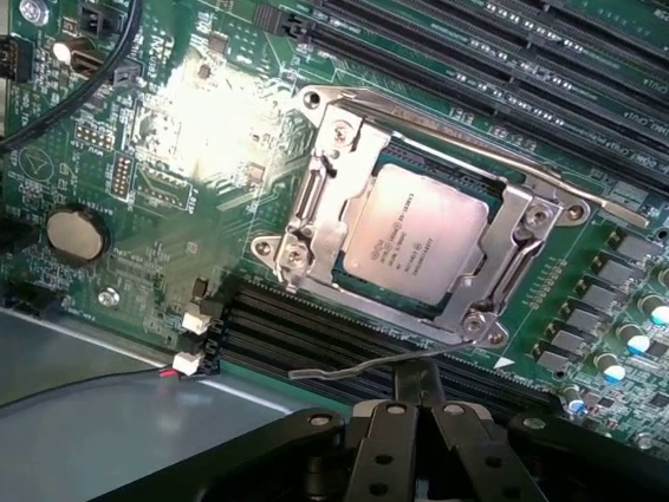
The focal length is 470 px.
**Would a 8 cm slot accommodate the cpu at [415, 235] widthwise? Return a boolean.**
true

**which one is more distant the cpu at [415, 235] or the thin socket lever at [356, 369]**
thin socket lever

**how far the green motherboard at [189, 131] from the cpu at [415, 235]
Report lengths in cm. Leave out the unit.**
8.2

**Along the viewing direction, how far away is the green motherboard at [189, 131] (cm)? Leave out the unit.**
15.3

